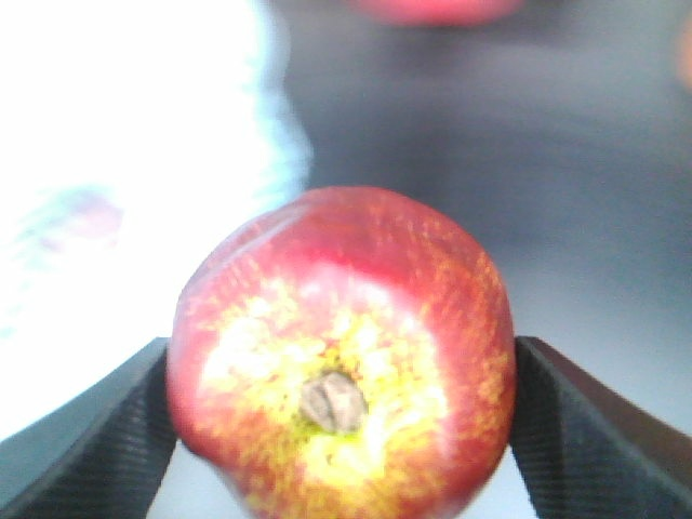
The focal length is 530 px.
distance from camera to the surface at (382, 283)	90mm
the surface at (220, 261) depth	102mm
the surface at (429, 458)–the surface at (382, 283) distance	29mm
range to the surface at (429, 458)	87mm
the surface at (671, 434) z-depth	81mm
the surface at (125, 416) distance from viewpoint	90mm
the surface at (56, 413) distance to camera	87mm
